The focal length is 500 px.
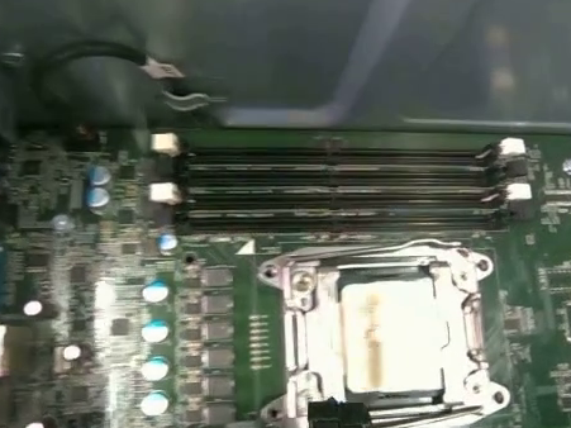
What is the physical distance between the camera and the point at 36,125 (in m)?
0.215

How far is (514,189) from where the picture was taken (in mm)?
214

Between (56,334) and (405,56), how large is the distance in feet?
0.551

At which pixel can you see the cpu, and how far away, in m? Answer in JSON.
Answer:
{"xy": [390, 334], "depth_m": 0.202}

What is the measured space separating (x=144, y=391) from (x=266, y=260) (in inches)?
2.77

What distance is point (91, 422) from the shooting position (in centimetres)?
19.0

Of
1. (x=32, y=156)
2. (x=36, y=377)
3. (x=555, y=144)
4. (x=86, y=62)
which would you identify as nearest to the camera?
(x=86, y=62)

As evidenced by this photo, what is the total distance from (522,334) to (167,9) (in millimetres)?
192

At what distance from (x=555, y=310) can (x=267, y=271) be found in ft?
0.433

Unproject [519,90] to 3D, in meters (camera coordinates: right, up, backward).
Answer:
(0.097, 0.051, -0.203)

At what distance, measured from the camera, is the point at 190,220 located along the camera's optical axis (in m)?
0.206

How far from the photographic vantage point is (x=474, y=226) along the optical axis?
0.736 ft

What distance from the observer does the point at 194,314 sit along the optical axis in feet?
0.666

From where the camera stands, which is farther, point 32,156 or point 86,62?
point 32,156

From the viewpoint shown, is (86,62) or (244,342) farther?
(244,342)

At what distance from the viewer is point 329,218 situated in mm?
217

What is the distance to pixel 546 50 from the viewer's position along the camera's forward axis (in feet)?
0.568

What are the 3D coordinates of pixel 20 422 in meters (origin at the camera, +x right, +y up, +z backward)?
(-0.099, -0.078, -0.187)
